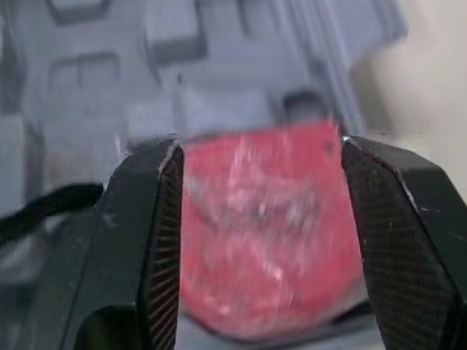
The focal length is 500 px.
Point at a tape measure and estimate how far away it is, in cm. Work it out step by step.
Pixel: (262, 228)
Edge pixels: (248, 132), (280, 338)
Size in pixels = sqrt((280 - 248)**2 + (338 - 132)**2) = 208 px
True size ~ 5.8 cm
Distance = focal length * true size / size in pixels = 500 * 5.8 / 208 = 13.9 cm
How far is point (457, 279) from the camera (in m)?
0.058
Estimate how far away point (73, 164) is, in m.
0.161
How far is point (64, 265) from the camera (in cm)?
6.2
